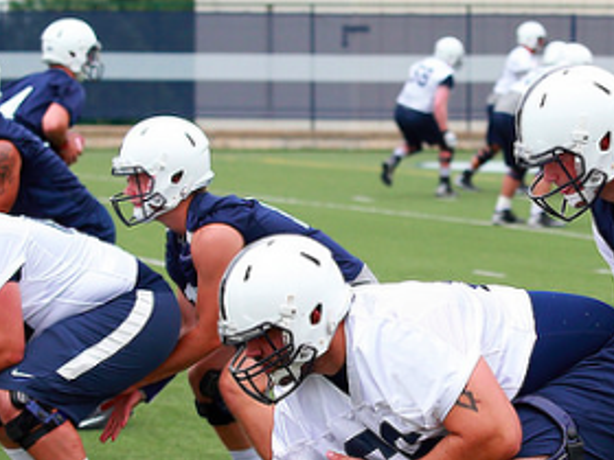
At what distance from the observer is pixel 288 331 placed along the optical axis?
9.16 meters

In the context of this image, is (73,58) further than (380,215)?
No

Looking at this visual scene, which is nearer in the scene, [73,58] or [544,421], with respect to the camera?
[544,421]

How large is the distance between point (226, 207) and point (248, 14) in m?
56.9

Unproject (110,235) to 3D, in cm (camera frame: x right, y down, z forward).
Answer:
(-93, 3, 1813)

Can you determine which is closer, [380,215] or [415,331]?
[415,331]

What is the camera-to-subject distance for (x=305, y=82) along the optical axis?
234 feet

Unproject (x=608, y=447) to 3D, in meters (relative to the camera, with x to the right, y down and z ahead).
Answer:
(0.78, 0.56, 9.89)

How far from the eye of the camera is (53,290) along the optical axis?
47.2ft

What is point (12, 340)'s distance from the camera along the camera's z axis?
13639 mm

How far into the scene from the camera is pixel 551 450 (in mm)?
9586

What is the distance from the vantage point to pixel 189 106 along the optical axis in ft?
227

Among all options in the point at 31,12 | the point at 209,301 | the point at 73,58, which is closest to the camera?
the point at 209,301

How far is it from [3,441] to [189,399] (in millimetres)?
6302

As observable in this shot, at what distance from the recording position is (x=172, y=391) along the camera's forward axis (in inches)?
832

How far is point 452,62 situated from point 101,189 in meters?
4.76

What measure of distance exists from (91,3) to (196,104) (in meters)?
2.65

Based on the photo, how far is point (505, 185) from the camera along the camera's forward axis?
39514mm

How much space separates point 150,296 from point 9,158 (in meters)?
3.05

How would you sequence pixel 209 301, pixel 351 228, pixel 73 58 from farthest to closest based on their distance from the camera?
pixel 351 228
pixel 73 58
pixel 209 301

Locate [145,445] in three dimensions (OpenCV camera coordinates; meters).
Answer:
(-0.76, 1.02, 18.10)

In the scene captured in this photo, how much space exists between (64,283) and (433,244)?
21028 mm

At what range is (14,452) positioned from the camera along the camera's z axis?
48.0 feet
